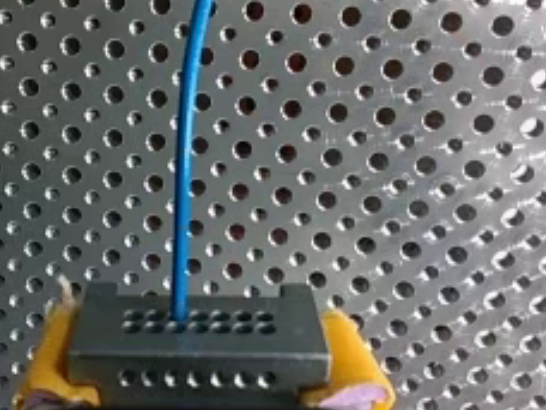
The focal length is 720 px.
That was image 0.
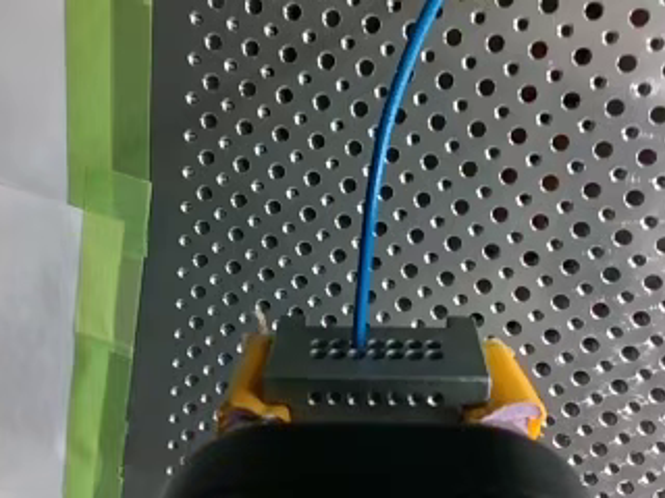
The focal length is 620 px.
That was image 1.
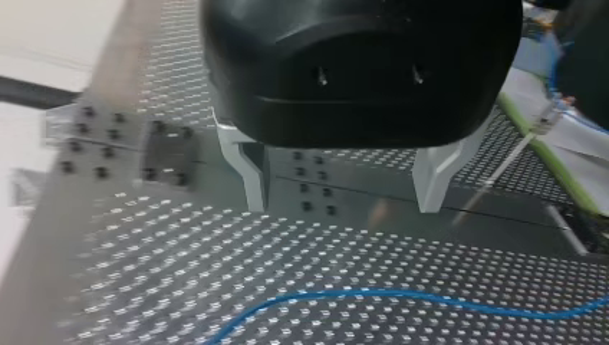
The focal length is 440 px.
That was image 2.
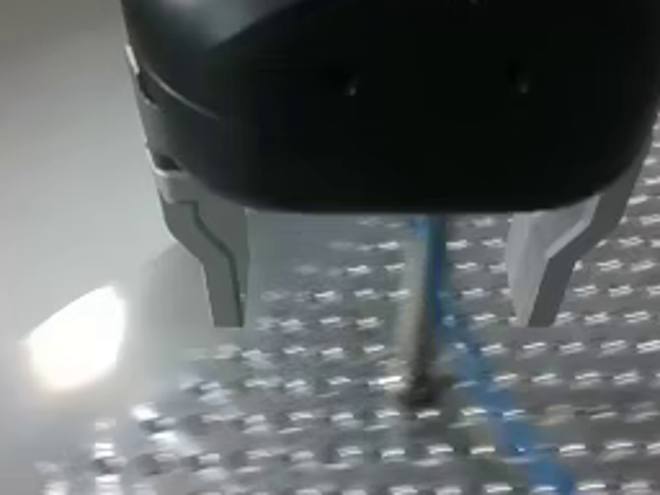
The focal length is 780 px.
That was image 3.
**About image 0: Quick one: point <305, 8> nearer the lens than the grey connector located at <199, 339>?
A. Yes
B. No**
B

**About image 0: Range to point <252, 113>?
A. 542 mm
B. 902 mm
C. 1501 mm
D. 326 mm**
D

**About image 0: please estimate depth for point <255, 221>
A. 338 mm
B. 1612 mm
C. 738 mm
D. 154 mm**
A

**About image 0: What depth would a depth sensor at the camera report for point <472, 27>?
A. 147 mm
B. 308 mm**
B

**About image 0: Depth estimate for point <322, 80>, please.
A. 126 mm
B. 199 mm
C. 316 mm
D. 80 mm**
C

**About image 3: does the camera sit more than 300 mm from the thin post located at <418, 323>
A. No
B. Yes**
A

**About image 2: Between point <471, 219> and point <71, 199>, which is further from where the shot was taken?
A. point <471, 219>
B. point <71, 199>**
A

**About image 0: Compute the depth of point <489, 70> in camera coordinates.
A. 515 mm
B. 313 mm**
B

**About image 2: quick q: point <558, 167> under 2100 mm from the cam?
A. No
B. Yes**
B

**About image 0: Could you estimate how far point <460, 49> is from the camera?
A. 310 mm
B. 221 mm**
A

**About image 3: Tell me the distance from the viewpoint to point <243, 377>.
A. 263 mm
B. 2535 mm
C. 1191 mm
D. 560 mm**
A

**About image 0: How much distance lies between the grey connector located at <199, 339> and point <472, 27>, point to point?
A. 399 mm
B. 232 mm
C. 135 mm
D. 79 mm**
B

